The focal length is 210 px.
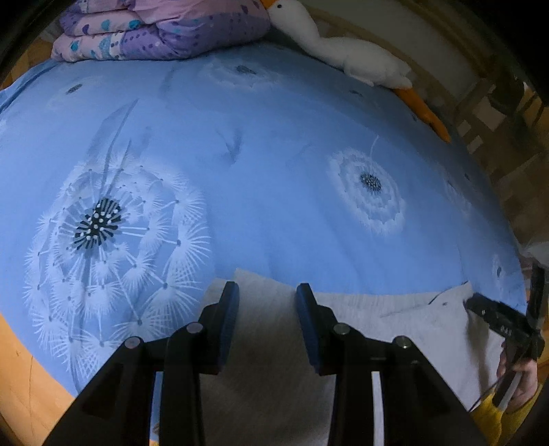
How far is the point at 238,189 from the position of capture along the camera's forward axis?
18.4 centimetres

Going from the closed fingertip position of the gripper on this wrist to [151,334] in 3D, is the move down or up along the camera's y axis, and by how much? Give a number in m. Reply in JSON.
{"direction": "down", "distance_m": 0.029}

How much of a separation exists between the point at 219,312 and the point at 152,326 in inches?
2.32

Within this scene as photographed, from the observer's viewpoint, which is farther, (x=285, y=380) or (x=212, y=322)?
(x=285, y=380)

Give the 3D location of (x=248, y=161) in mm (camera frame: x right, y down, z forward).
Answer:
(-18, -74, 204)

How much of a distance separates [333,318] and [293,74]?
504 millimetres

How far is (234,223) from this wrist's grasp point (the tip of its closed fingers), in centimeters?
6.1

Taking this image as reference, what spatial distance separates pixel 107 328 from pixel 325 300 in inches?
6.11

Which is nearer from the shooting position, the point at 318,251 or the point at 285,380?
the point at 285,380

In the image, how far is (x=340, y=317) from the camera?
0.144 metres

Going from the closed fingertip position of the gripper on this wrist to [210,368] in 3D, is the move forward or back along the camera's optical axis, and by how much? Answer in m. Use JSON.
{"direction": "back", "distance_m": 0.066}

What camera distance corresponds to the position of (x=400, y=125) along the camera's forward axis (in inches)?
17.56

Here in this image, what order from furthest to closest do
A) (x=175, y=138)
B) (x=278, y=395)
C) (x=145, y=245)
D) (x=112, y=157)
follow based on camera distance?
(x=175, y=138) > (x=112, y=157) > (x=145, y=245) > (x=278, y=395)

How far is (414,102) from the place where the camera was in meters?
0.639

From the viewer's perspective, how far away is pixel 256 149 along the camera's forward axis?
0.216 m

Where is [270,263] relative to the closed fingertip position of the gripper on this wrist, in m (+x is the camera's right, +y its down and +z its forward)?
(0.004, -0.013, 0.026)

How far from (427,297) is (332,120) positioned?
301mm

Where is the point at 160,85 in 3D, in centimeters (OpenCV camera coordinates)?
(-16.5, -23.2, 23.7)

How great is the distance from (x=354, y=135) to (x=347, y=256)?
23.1 cm

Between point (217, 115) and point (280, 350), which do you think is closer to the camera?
point (280, 350)

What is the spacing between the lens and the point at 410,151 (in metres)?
0.365

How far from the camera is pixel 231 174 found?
0.190m

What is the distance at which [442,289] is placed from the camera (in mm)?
206

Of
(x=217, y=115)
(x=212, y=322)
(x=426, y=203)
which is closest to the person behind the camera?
(x=212, y=322)

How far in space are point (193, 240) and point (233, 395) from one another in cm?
11.1

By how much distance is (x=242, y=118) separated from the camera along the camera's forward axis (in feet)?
0.776

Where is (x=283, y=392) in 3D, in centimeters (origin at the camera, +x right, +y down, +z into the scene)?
(1.1, 10.4, 10.9)
